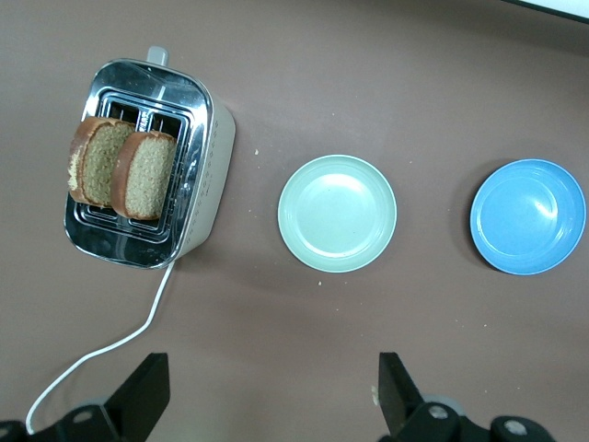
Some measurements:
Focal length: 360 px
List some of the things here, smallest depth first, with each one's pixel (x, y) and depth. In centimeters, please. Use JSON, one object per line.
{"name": "bread slice", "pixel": [97, 143], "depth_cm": 39.3}
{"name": "bread slice", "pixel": [141, 175], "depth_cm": 40.7}
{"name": "silver toaster", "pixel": [149, 95], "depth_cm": 42.0}
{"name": "blue plate", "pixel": [527, 216], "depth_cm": 61.1}
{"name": "mint green plate", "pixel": [337, 213], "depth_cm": 61.4}

